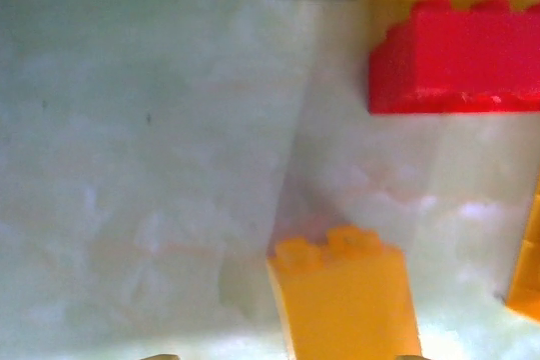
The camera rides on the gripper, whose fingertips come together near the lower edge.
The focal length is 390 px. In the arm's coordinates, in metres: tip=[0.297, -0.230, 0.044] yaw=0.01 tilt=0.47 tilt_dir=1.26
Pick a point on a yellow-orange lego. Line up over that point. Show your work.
Yellow-orange lego: pixel (342, 292)
Where the gripper would land: (271, 315)
Offset right in the image: about 0.015 m
Offset up in the image: about 0.013 m
Image right, in the arm's axes = (cos(yaw), sin(yaw)) = (cos(0.01), sin(0.01)) = (1.000, 0.010)
Image up, in the arm's axes = (-sin(yaw), cos(yaw)) = (-0.010, 1.000)
Move = offset right * image right + offset up * image up = 0.015 * (1.000, 0.010) + 0.013 * (-0.010, 1.000) = (0.015, 0.013) m
Goal = tip + move = (0.297, -0.230) + (0.015, 0.013) = (0.312, -0.217) m
Distance to move = sqrt(0.015^2 + 0.013^2) = 0.01985 m
Lined up to begin with (within 0.02 m)? 0.01985 < 0.02, so yes
